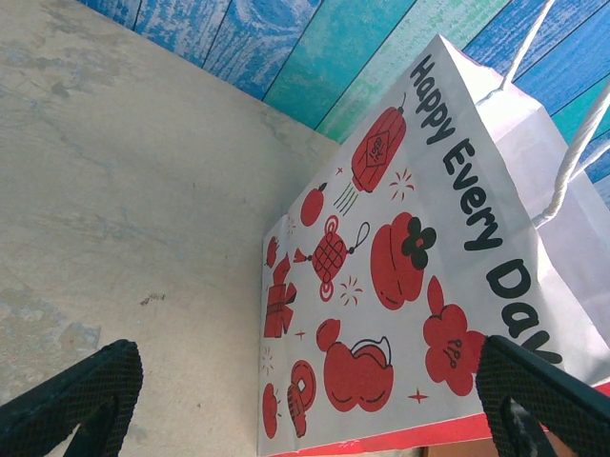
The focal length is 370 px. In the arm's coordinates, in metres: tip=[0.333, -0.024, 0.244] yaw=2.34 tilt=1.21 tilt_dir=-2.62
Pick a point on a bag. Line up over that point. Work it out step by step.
Bag: at (410, 254)
Where the gripper would land: (127, 456)
Offset right in the image ≈ 0.091 m
Offset up in the image ≈ 0.086 m
Image right, in the arm's axes = (cos(yaw), sin(yaw)) = (cos(2.34), sin(2.34)) = (-0.696, 0.718)
Image up, in the arm's axes = (-sin(yaw), cos(yaw)) = (-0.718, -0.696)
Move = offset right × image right + offset up × image up = 0.091 × (-0.696, 0.718) + 0.086 × (-0.718, -0.696) = (-0.125, 0.005) m
Target = tip + move = (0.333, -0.024) + (-0.125, 0.005) = (0.208, -0.019) m
Distance to move = √((-0.125)² + 0.005²) = 0.125 m
Lined up before the move (within 0.02 m)? 0.125 ≥ 0.02, so no
